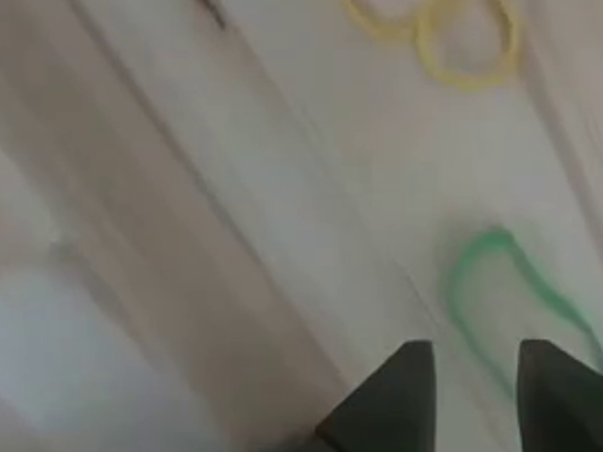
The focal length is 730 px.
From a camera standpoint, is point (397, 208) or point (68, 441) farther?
point (68, 441)

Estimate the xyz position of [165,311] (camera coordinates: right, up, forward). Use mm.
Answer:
(-34, -22, 193)

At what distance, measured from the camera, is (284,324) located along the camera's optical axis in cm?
19.3

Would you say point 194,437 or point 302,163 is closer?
point 302,163

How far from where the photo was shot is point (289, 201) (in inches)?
7.10

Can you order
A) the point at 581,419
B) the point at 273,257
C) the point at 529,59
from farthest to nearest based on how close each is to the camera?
the point at 273,257 > the point at 529,59 > the point at 581,419

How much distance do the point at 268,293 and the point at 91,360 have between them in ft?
0.17

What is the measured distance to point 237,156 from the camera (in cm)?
17.7

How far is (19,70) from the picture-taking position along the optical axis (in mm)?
172

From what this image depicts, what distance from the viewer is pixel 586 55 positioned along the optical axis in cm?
16.4

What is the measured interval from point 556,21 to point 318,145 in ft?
0.20

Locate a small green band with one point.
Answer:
[507, 309]

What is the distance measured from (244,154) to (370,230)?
3.6 centimetres

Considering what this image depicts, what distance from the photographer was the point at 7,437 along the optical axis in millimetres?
209

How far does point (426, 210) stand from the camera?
180 millimetres

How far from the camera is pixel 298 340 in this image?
195 mm

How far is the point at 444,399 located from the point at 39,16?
0.14 m

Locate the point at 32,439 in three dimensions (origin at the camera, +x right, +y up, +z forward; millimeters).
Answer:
(-72, -58, 209)
